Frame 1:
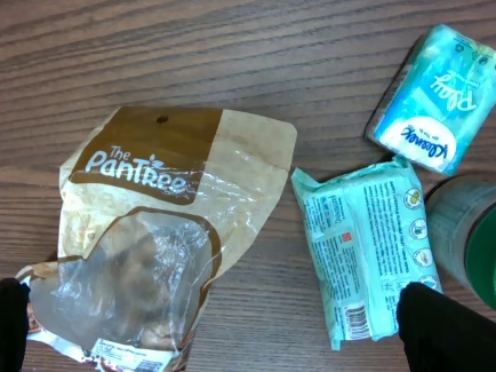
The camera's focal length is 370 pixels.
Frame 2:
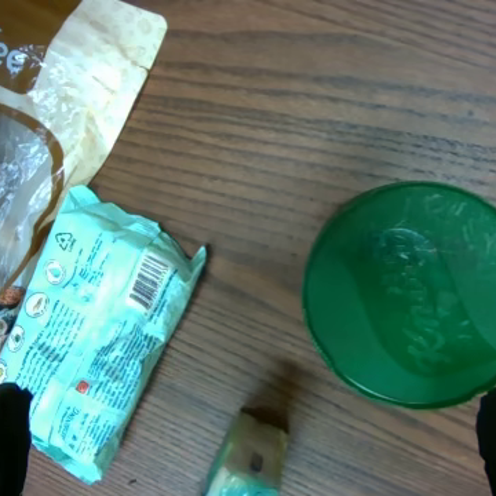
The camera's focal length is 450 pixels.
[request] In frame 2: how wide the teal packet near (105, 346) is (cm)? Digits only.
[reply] 7.3
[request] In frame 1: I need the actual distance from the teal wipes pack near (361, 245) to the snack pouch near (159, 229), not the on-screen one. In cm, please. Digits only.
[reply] 12.3
